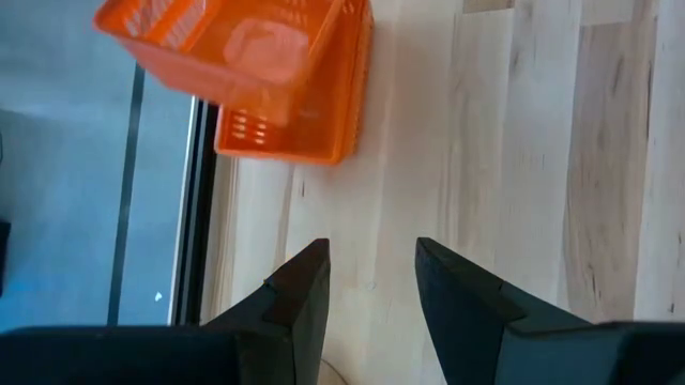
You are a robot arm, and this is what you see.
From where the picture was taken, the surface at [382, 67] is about 11.9 inches away.
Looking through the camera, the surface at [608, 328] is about 1.5 inches away.
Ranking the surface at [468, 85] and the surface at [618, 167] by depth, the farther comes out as the surface at [468, 85].
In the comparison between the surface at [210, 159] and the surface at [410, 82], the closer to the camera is the surface at [410, 82].
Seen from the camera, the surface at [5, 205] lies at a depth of 85.4 inches.
